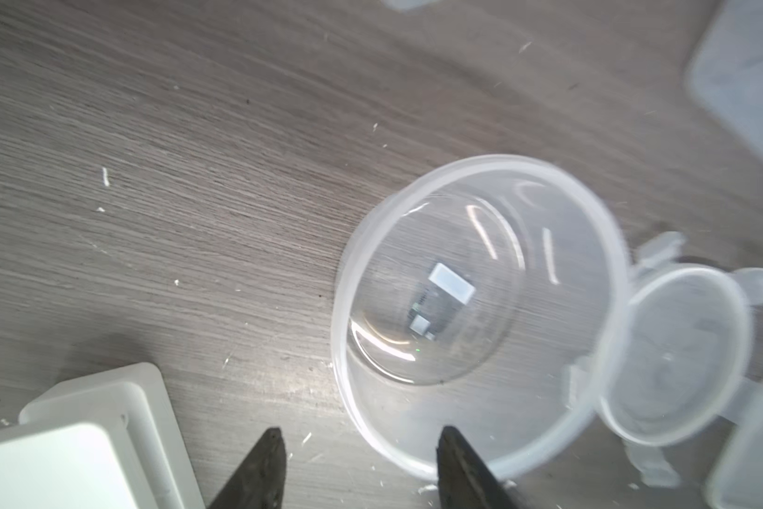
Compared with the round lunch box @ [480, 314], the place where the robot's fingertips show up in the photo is lower.
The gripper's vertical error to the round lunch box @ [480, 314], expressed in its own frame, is 4.6 cm down.
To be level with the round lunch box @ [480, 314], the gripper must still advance 13.4 cm.
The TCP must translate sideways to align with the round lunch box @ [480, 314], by 9.6 cm to the right.
